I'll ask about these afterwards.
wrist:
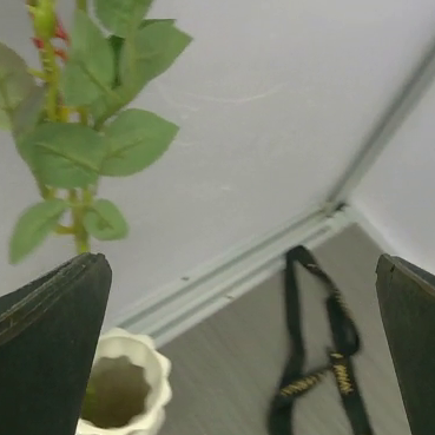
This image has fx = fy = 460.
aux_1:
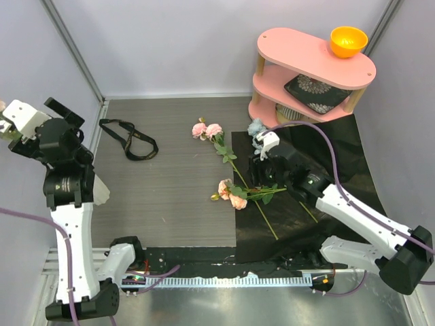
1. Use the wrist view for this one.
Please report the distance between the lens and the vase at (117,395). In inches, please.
The vase at (117,395) sits about 12.7 inches away.
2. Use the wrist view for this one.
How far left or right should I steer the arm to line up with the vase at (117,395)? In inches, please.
3.6 inches left or so.
